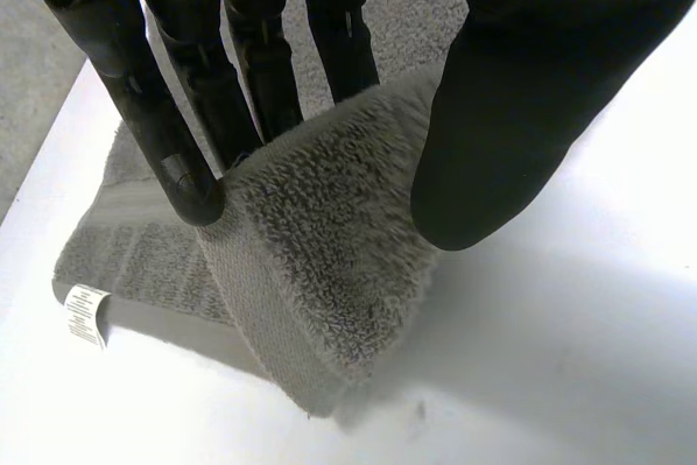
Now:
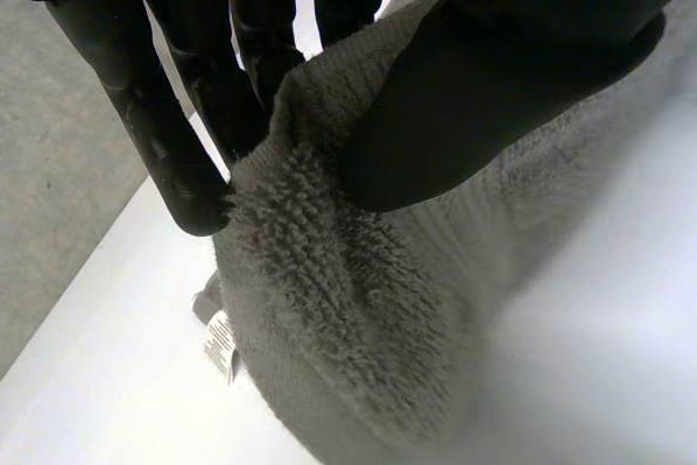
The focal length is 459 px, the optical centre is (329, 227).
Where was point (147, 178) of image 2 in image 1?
[59, 115]
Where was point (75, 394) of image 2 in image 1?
[15, 381]
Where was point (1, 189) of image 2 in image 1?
out of view
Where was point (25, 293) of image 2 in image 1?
out of view
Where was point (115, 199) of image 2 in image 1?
[24, 144]
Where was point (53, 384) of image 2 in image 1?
out of view
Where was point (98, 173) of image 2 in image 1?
out of view
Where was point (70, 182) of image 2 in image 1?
out of view
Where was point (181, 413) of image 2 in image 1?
[154, 389]
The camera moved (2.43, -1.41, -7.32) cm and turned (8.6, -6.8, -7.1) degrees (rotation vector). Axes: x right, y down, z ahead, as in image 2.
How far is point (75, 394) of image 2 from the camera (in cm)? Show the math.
Match in image 1: (15, 381)
Lens distortion: small
Corrected for the turn = (15, 381) rotated by (-8.6, 6.8, 7.1) degrees = (55, 410)
Parallax in x = 55 − 75 = -20 px
Pixels from centre = 55 − 329 = -274 px
Depth = (focal length × move right − pixels from centre × move ahead) ÷ parallax = (459 × 2.43 − (-274) × (-7.32)) ÷ (-20) = (1115.37 − 2005.68) ÷ (-20) = -890.31 ÷ (-20) = 44.5 cm
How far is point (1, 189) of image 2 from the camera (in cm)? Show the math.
Match in image 1: out of view, so can't triangulate
Depth ≈ 60.3 cm
